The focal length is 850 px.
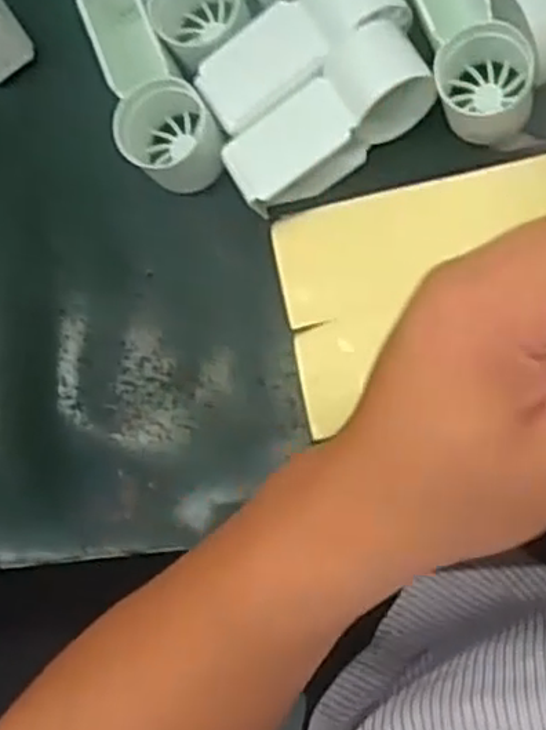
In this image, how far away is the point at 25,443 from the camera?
410 mm

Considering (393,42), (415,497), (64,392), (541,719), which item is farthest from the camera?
(64,392)

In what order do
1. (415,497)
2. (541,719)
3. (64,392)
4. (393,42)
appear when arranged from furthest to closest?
(64,392) → (393,42) → (541,719) → (415,497)

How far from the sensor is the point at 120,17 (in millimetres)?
413

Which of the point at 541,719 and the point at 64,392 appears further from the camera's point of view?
the point at 64,392

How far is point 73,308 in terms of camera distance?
1.371ft

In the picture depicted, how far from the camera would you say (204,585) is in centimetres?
28.7

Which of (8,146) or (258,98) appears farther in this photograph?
(8,146)

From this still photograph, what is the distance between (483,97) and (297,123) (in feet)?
0.27

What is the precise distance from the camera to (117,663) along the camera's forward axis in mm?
305

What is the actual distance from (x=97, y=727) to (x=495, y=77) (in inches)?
12.11

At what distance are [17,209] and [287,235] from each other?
0.14 metres

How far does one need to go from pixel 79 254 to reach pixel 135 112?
70 millimetres

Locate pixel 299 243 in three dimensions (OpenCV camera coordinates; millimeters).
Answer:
(14, -52, 382)

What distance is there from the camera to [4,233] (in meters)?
0.44

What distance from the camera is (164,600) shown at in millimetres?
300

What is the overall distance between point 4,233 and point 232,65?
0.457 feet

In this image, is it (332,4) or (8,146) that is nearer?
(332,4)

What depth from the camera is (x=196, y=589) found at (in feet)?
0.95

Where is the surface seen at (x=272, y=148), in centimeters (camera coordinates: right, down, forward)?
(0.2, -9.1, 37.5)

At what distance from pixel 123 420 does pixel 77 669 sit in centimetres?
11.6

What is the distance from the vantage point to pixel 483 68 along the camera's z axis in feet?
1.23

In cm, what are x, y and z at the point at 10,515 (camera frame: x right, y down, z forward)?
(-11.7, 7.0, 40.4)
